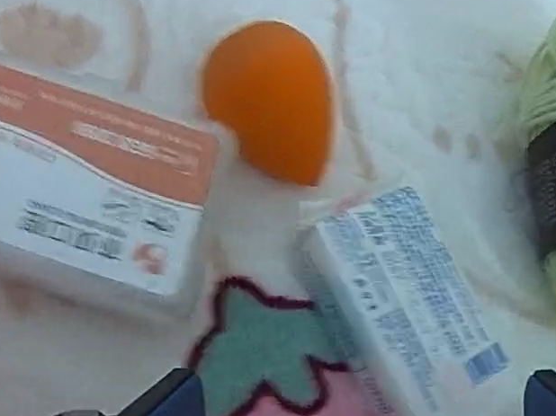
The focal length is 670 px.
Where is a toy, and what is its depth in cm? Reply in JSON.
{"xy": [265, 77], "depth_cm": 20.0}
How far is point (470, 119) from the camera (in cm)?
26.2
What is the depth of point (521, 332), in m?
0.234
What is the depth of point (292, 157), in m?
0.211
